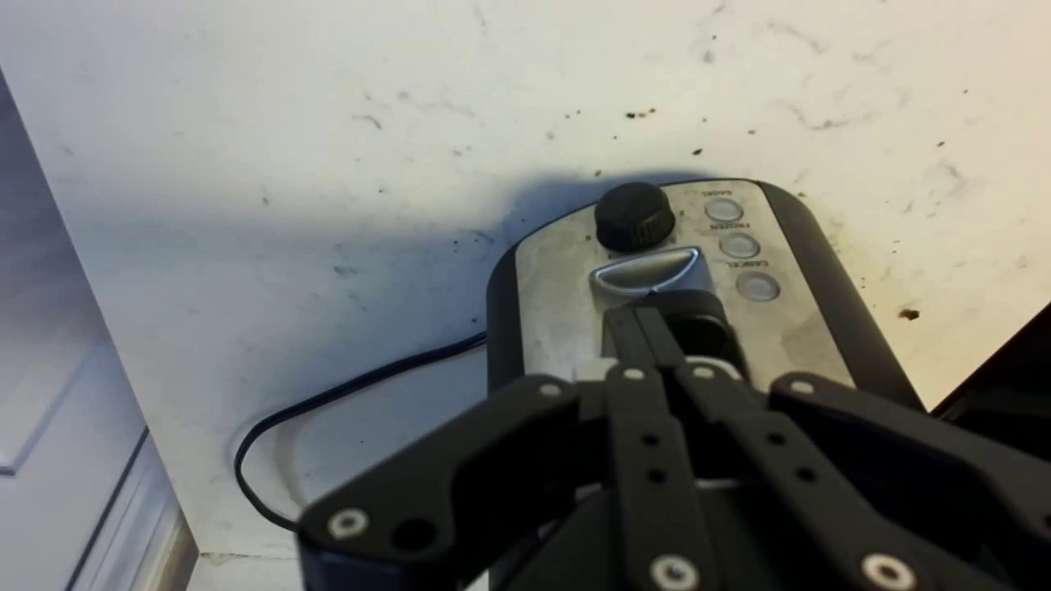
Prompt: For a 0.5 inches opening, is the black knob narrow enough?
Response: Nope.

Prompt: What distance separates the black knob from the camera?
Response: About 8.3 inches.

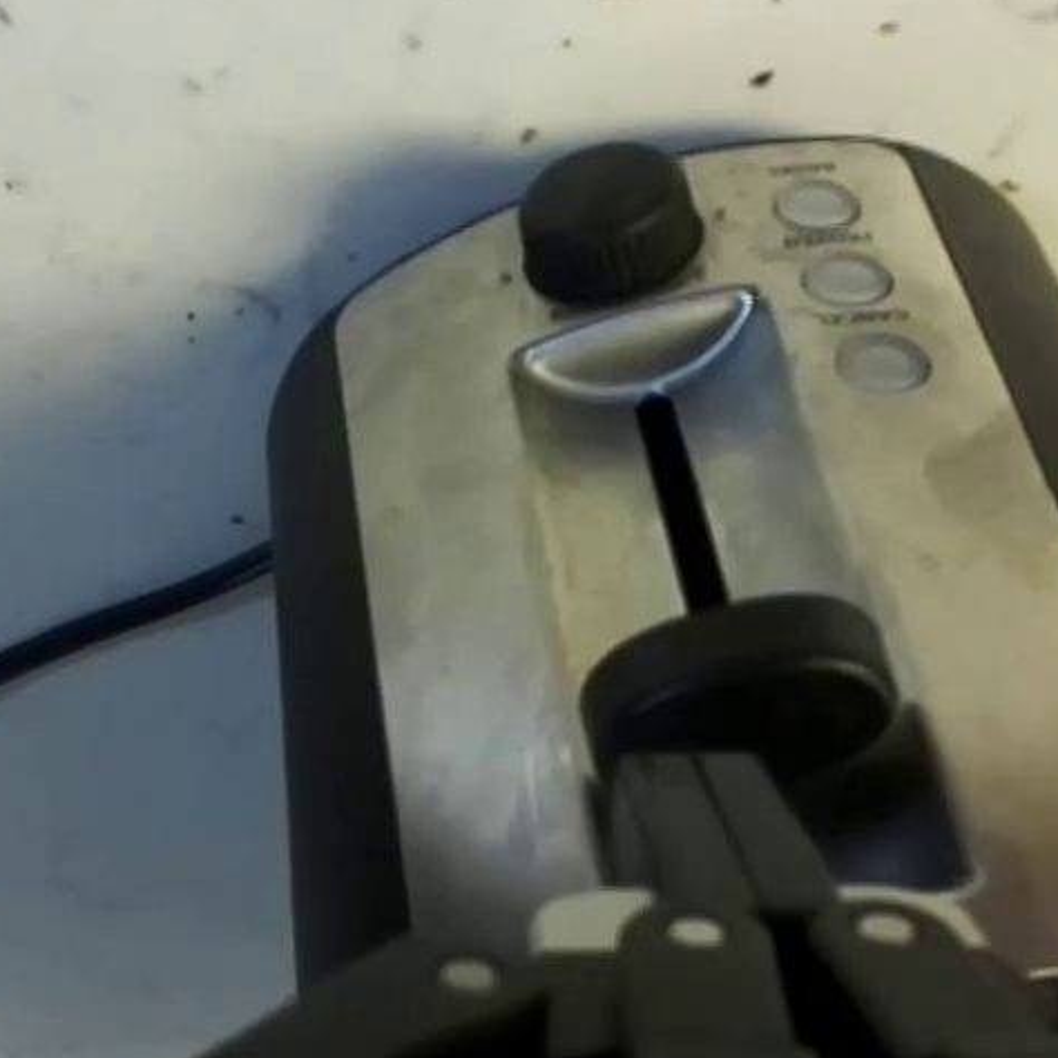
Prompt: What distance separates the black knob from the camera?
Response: About 9.8 inches.

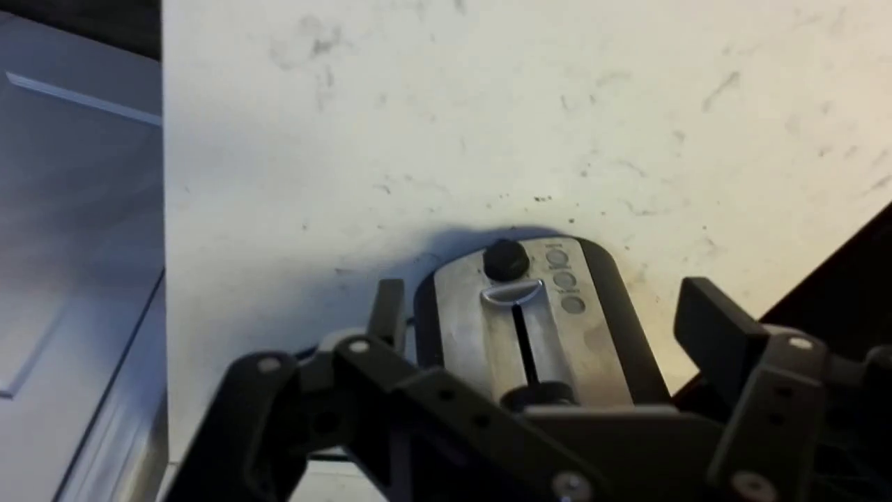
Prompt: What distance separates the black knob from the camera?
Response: About 12.9 inches.

